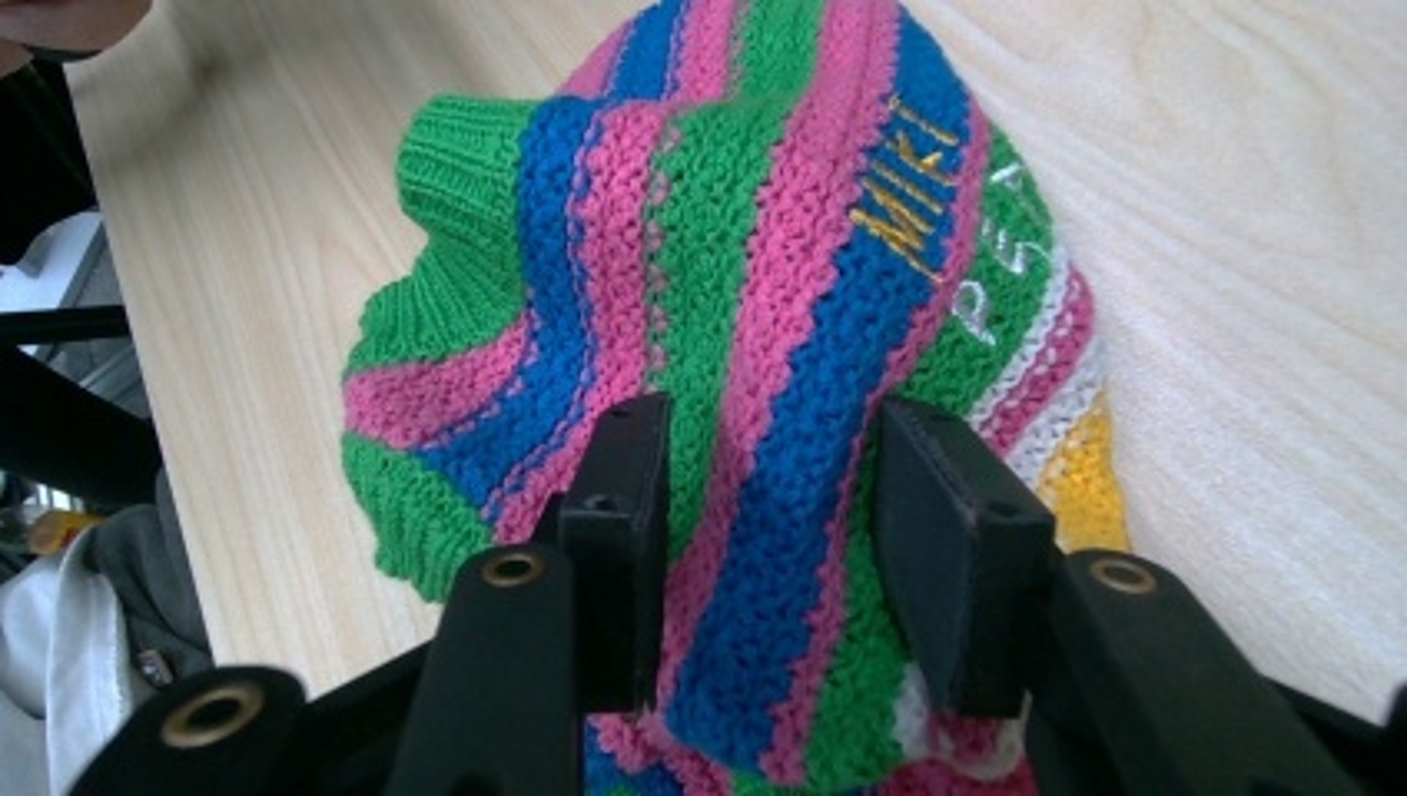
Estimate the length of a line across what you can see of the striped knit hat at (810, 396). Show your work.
Real size ≈ 12.8 cm
Opposite edges: (346, 396), (1100, 396)
Size in the image = 1100 − 346 = 754 px
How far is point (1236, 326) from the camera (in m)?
0.123
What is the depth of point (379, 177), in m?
0.208
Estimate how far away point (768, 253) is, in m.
0.107
